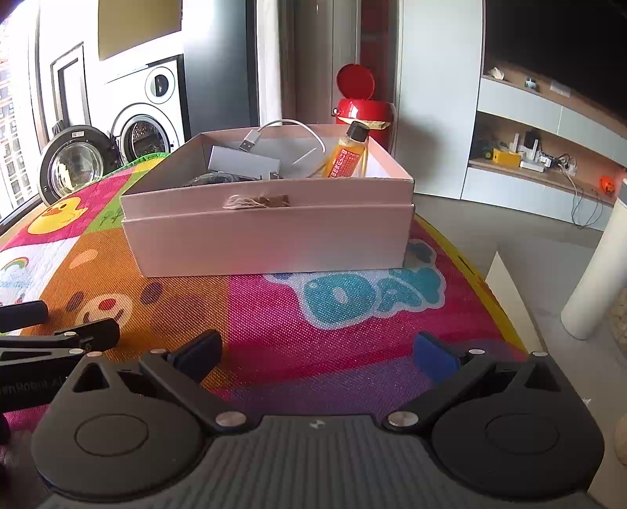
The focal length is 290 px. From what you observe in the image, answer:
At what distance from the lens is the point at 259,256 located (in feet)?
0.636

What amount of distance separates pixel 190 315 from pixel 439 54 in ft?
5.352

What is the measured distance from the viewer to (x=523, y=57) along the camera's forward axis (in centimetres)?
102.9

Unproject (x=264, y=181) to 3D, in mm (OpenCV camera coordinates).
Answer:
(-31, -49, 166)

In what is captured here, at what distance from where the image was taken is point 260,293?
189mm

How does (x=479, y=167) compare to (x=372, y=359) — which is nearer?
(x=372, y=359)

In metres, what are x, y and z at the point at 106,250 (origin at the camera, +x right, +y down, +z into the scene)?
(-0.208, -0.013, 0.233)

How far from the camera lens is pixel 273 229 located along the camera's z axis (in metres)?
0.182

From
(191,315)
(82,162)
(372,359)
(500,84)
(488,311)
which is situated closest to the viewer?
(372,359)

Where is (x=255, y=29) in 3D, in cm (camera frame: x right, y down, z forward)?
(-25.1, -94.7, 87.5)

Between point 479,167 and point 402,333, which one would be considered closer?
point 402,333

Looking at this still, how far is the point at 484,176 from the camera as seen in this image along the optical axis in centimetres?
147.5

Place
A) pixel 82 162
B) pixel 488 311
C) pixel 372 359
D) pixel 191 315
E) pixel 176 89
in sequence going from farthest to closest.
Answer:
pixel 82 162 → pixel 176 89 → pixel 488 311 → pixel 191 315 → pixel 372 359

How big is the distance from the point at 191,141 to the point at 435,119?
146.6 cm

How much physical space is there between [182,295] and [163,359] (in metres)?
0.118

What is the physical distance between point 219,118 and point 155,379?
1310 mm

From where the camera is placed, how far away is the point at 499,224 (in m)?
1.406

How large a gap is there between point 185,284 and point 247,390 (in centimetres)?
10.0

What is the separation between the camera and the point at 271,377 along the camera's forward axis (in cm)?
14.0

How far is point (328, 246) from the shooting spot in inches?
7.59

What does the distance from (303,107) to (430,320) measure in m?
1.361

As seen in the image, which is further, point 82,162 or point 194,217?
point 82,162

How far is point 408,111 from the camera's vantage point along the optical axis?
136.1 centimetres
